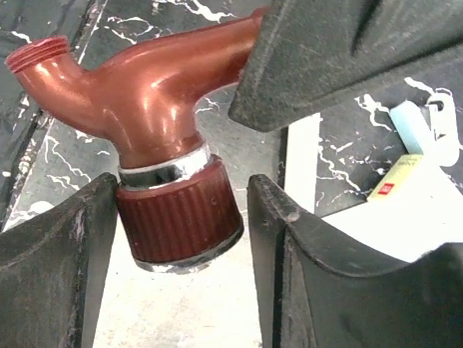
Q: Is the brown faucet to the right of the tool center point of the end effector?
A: No
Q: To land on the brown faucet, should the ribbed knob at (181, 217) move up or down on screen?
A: Up
